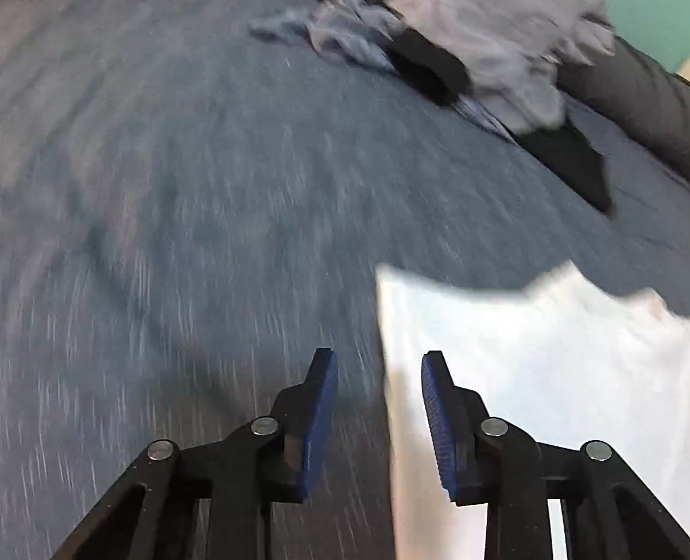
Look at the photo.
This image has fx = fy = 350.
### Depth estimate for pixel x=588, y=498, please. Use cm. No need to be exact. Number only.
5

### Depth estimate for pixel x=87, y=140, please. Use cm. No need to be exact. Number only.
16

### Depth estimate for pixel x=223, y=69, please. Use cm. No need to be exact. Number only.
22

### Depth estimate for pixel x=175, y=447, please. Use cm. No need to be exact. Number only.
7

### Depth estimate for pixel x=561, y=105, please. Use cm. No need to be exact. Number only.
38

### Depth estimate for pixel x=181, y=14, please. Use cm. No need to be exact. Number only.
25

